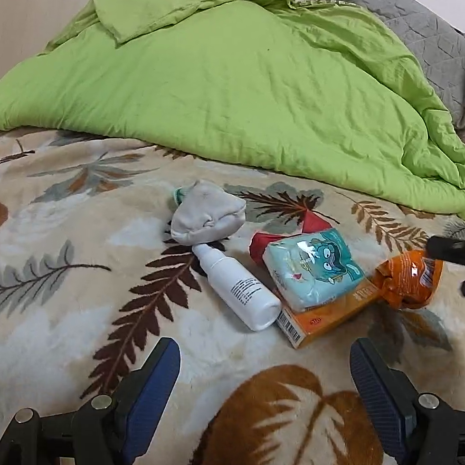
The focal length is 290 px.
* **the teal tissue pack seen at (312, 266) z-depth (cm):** 21.1
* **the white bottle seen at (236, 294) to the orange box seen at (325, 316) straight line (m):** 0.067
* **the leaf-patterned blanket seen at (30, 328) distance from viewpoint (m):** 0.145
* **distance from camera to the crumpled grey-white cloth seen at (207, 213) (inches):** 9.0
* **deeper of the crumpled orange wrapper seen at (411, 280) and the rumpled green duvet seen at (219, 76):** rumpled green duvet
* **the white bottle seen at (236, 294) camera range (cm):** 20.2
